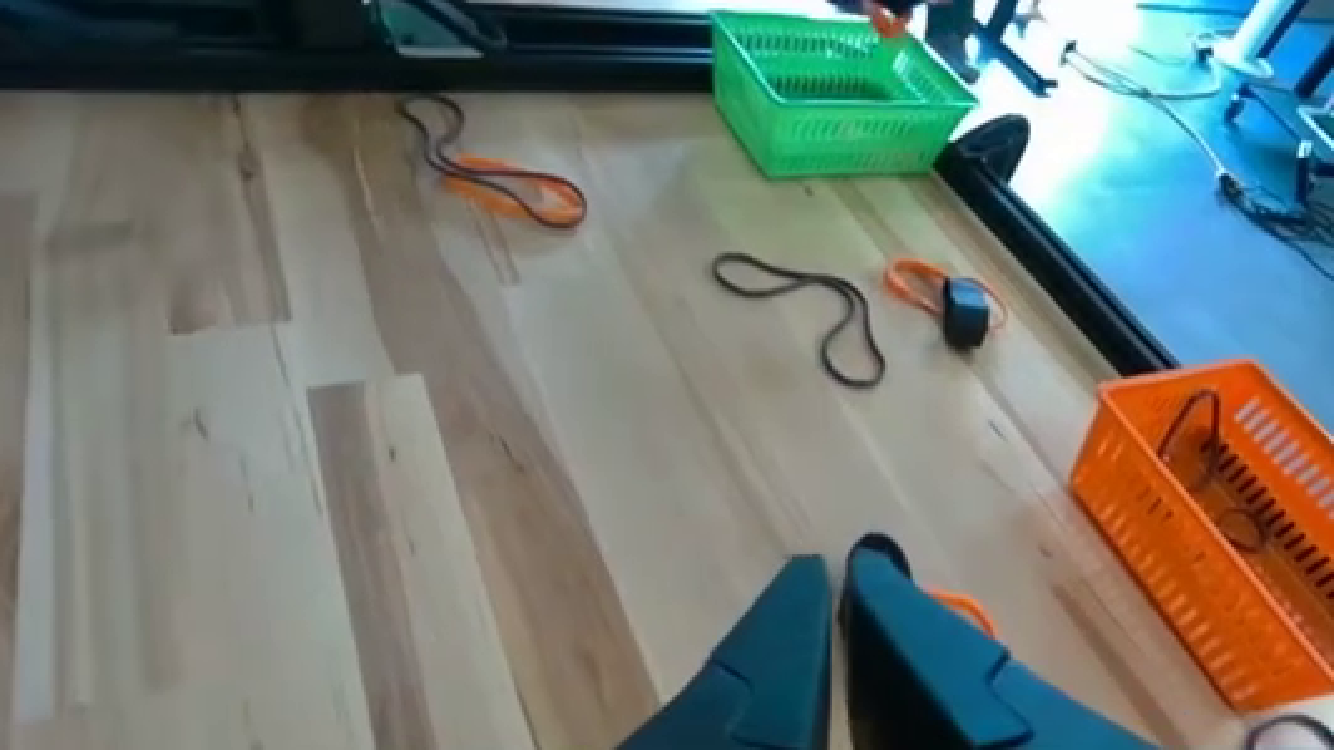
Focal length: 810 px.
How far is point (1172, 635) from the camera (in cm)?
35.2
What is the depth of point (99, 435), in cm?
28.7
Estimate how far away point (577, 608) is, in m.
0.292
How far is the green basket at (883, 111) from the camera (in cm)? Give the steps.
Physical size ≈ 16.5 cm
Edge pixels: (715, 95), (971, 95)
Size in pixels = 971 − 715 = 256 px
Distance = focal length × physical size / size in pixels = 810 × 16.5 / 256 = 52.2 cm
